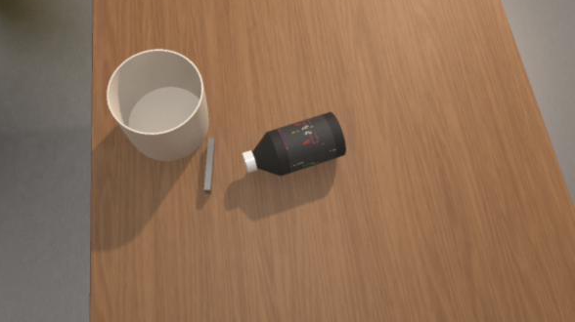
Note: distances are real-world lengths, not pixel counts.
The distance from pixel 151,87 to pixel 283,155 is 24.4 cm.
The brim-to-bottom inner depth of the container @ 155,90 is 10.2 cm.
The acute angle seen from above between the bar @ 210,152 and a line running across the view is 89 deg.
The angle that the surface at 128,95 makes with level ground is 88 deg.
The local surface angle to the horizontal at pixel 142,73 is 89 deg.
